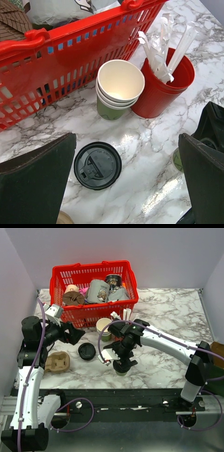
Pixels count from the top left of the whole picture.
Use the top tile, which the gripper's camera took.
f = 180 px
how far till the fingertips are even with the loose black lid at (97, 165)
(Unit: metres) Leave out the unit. 0.075
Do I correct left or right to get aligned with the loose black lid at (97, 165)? left
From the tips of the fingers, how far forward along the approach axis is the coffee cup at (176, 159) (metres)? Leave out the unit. 0.116
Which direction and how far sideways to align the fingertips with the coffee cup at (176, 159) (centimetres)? right 10.8
